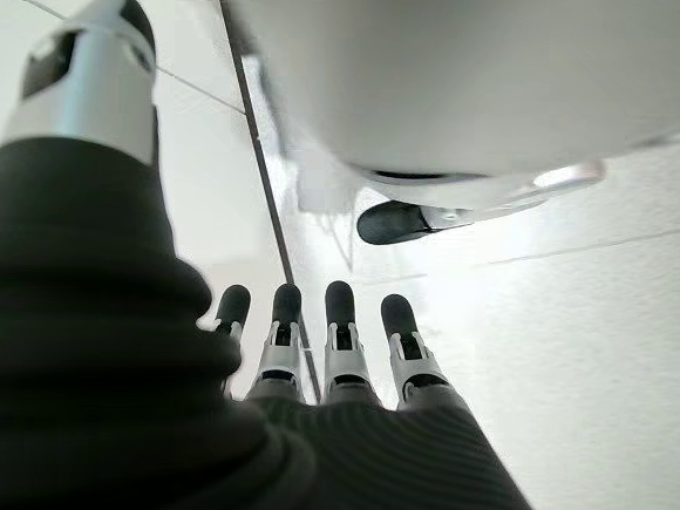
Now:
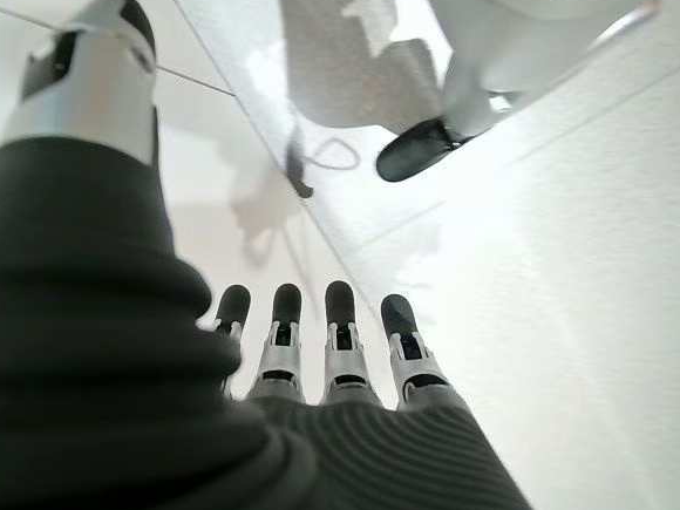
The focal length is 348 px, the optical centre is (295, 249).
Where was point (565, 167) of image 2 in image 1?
[530, 287]
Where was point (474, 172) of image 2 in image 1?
[444, 261]
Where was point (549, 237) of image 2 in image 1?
[495, 347]
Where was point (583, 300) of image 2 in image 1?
[509, 420]
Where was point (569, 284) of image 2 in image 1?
[500, 399]
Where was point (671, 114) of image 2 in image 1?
[647, 273]
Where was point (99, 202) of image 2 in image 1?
on the gripper
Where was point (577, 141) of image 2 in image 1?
[548, 267]
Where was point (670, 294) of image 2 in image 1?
[594, 446]
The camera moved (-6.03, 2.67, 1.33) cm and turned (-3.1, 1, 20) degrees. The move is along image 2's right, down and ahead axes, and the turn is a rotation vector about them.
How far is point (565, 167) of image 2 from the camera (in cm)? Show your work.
Same point in image 1: (530, 287)
Lens distortion: small
Corrected for the turn = (530, 287) rotated by (3.1, -1, -20) degrees = (517, 187)
Disparity in x = 517 - 565 = -48 px
Pixels from centre = 517 - 295 = 222 px
Depth = (focal length · move right - pixels from centre · move ahead) / disparity = (348 · (-6.03) - 222 · 1.33) / (-48) = (-2098.44 - 295.26) / (-48) = -2393.7 / (-48) = 49.9 cm
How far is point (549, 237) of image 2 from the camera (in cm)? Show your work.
Same point in image 1: (495, 347)
Lens distortion: small
Corrected for the turn = (495, 347) rotated by (3.1, -1, -20) degrees = (503, 255)
Disparity in x = 503 - 549 = -46 px
Pixels from centre = 503 - 295 = 208 px
Depth = (focal length · move right - pixels from centre · move ahead) / disparity = (348 · (-6.03) - 208 · 1.33) / (-46) = (-2098.44 - 276.64) / (-46) = -2375.08 / (-46) = 51.6 cm
